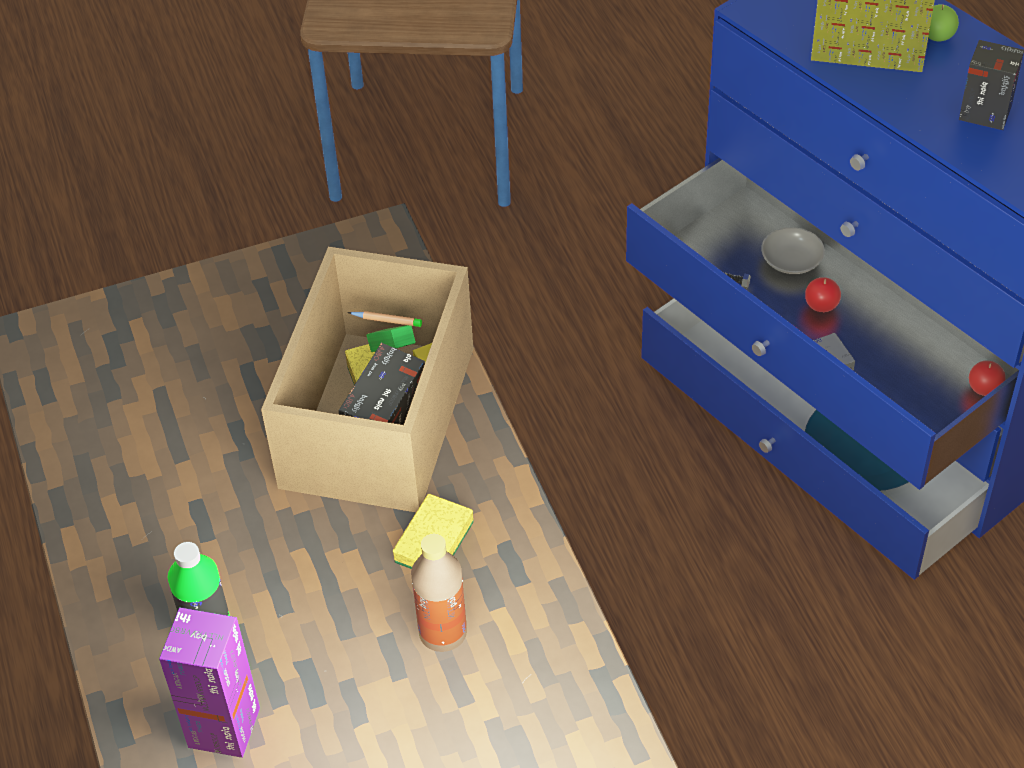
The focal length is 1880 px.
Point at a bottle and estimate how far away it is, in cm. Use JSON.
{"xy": [438, 596], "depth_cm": 229.3}
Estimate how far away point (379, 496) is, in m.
2.523
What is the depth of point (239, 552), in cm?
249.9
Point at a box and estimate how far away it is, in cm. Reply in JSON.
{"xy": [210, 682], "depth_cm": 217.1}
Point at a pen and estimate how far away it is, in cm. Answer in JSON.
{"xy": [388, 318], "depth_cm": 260.2}
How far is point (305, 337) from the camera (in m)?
2.540
